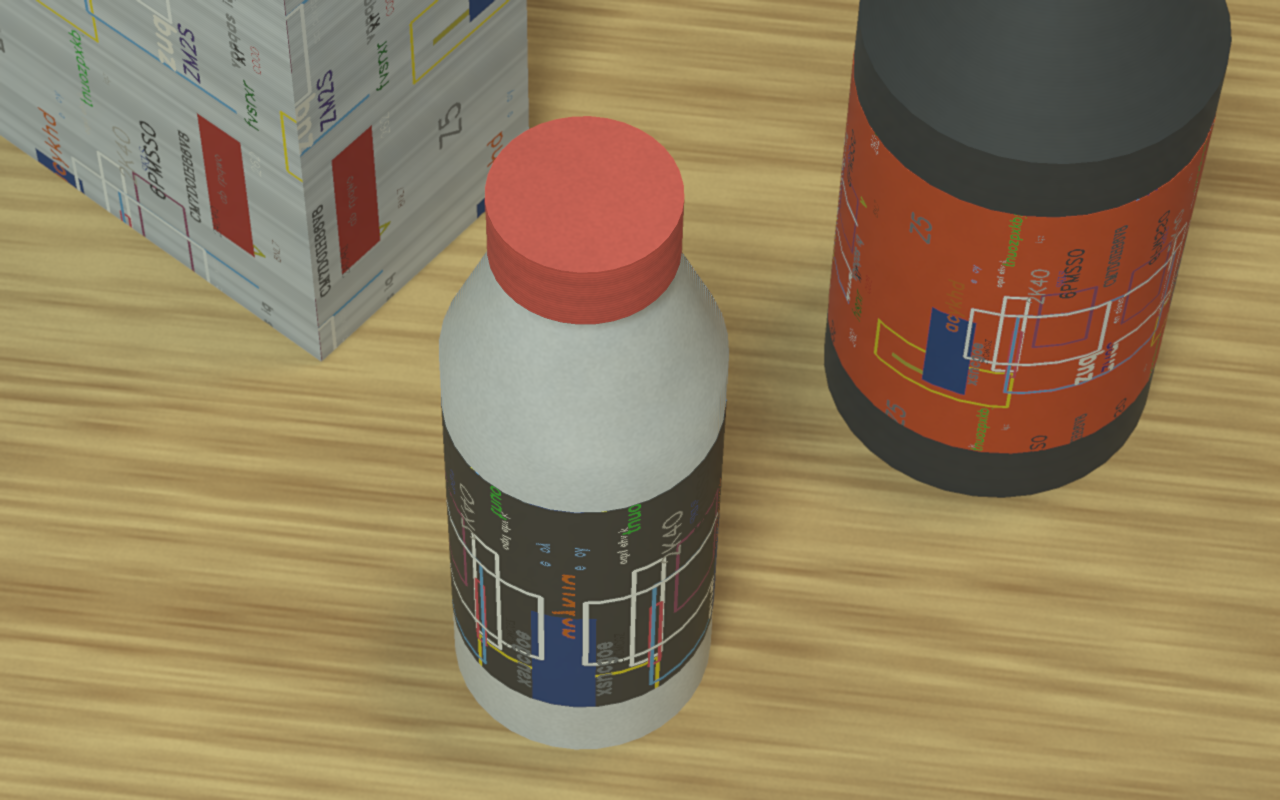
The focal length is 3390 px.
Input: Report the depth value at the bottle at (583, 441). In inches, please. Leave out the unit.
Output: 21
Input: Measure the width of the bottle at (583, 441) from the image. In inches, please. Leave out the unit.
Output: 2
